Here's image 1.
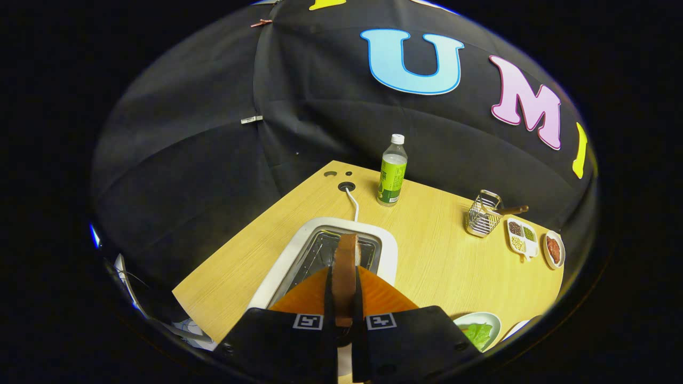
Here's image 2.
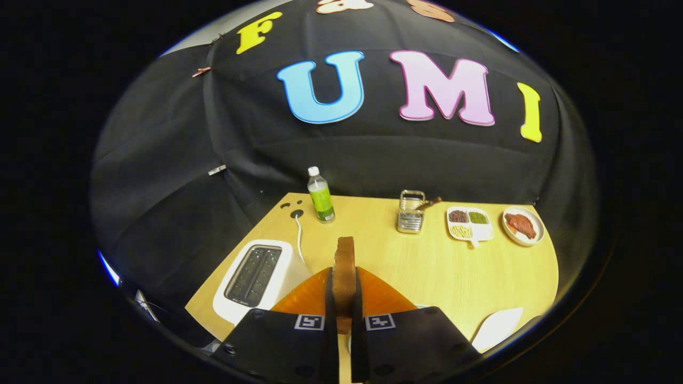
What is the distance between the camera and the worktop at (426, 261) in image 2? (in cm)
40

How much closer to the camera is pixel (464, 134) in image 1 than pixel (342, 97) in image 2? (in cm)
8

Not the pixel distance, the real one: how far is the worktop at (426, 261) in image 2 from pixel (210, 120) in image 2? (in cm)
113

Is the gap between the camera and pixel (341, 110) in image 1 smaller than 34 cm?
no

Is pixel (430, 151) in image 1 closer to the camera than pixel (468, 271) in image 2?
no

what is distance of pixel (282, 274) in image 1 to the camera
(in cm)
14

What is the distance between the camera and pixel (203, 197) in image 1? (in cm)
54

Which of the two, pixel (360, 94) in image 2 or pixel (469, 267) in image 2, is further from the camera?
pixel (360, 94) in image 2

